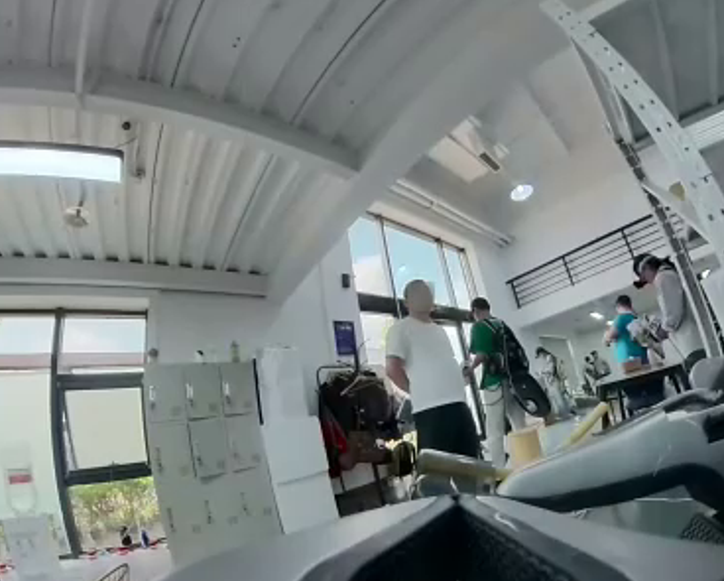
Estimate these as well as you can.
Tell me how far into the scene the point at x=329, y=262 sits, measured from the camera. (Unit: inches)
approx. 168.4 in
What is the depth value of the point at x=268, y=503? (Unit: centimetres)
approx. 213.8 cm
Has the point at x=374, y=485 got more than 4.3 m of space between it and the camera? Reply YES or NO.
NO
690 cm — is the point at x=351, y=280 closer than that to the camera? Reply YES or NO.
YES
